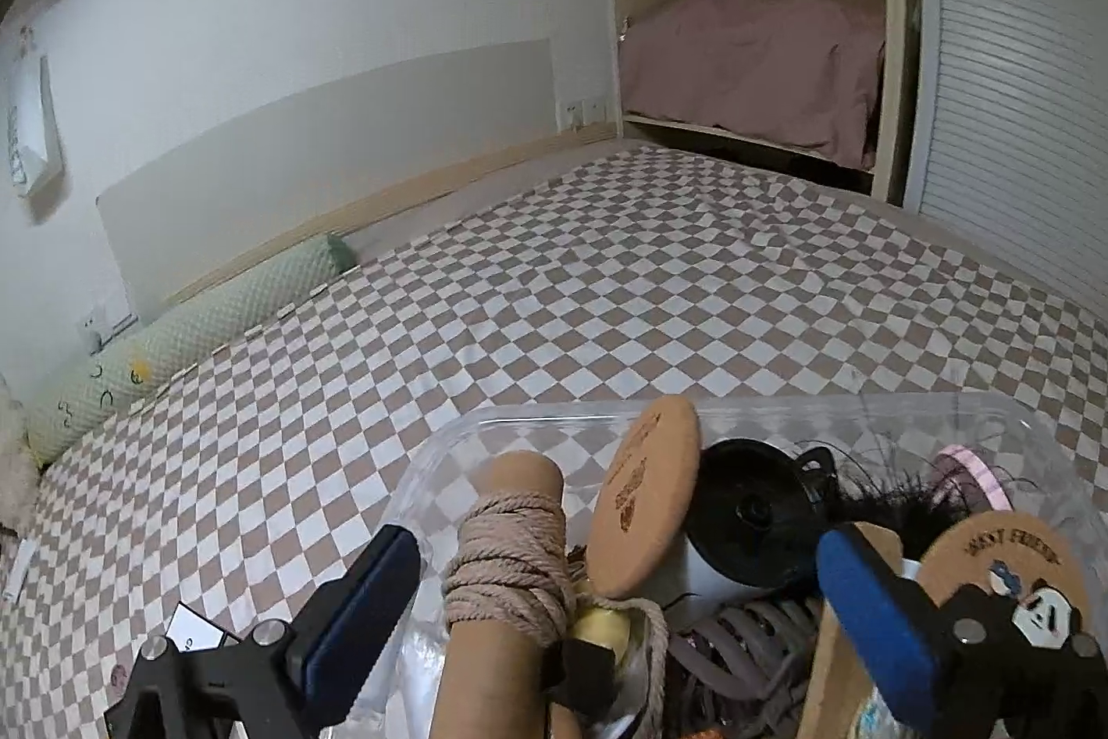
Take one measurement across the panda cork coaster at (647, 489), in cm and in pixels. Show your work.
True size ≈ 9.1 cm
Edges: (608, 597), (680, 396)
Size in pixels = √((680 - 608)² + (597 - 396)²) = 214 px
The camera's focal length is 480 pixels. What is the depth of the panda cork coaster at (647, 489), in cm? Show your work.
Distance = focal length · true size / size in pixels = 480 · 9.1 / 214 = 20.4 cm
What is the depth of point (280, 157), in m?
0.745
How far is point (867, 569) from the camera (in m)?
0.085
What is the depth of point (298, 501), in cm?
45.1
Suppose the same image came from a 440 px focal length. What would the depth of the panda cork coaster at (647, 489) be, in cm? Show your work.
Distance = focal length · true size / size in pixels = 440 · 9.1 / 214 = 18.7 cm
